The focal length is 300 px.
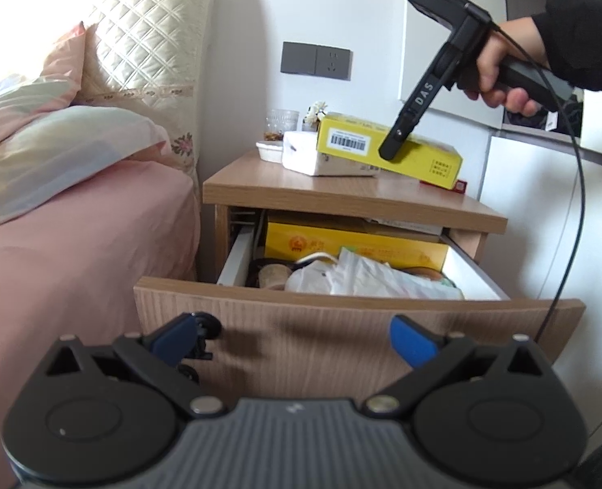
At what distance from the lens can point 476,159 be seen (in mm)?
779

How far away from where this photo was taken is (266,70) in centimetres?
65.8

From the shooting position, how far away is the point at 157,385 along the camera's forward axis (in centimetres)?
5.9

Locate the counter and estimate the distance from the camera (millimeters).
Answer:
(340, 197), 329 millimeters

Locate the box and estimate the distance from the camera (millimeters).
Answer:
(418,159), 293 millimeters

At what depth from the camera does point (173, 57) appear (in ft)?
1.679

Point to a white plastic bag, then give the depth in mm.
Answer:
(365, 280), 351 mm

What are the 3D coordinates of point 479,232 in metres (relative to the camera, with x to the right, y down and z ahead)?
(0.256, -0.018, 0.376)

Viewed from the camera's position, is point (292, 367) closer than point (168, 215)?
Yes

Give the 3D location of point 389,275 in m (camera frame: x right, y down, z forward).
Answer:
(0.114, 0.040, 0.372)

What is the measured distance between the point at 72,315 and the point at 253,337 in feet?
0.563

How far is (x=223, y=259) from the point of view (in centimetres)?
37.5

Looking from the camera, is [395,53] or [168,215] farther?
[395,53]

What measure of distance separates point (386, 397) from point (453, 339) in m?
0.044

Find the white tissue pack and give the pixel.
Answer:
(324, 160)

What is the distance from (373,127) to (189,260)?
0.389 meters

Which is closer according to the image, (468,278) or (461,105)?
(468,278)

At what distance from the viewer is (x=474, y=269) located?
35.3 cm

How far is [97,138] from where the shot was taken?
323mm

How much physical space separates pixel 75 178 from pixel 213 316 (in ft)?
0.932

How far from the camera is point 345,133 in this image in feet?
1.001

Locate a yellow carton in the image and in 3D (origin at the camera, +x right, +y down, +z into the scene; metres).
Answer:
(352, 243), at (0.069, -0.001, 0.396)
